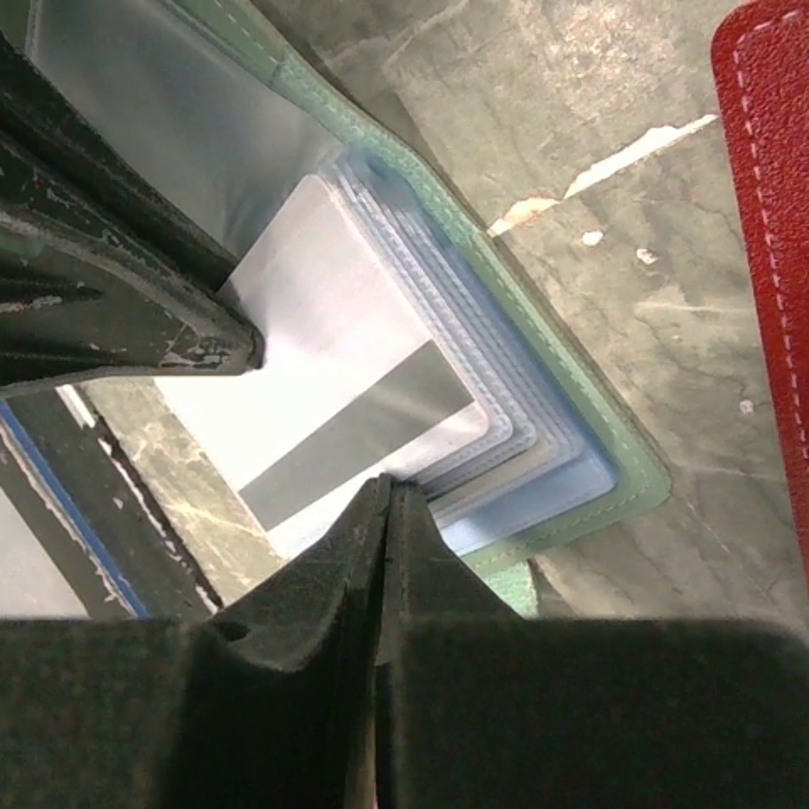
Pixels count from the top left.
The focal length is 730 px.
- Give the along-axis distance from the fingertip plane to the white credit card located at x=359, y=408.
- 0.012 meters
